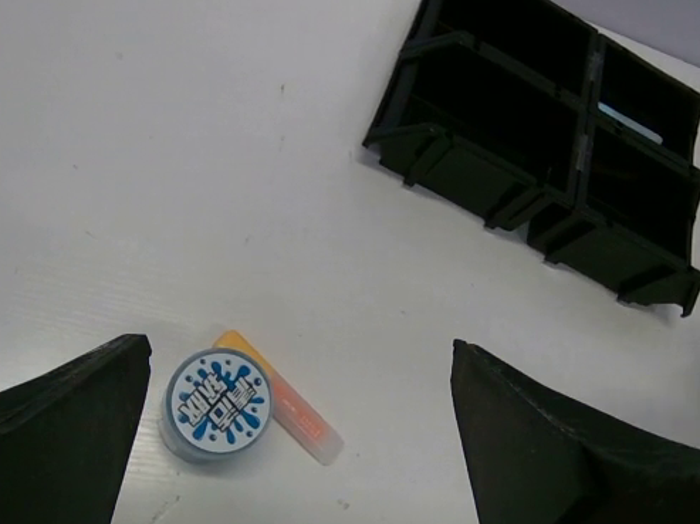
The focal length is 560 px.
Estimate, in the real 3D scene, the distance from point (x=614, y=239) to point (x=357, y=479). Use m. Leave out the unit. 0.301
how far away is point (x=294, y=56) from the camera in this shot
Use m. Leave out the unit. 0.537
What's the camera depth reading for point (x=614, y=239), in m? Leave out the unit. 0.496
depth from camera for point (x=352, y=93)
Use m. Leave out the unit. 0.546
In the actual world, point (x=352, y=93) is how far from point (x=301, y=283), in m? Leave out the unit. 0.209
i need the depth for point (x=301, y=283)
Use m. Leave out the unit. 0.446
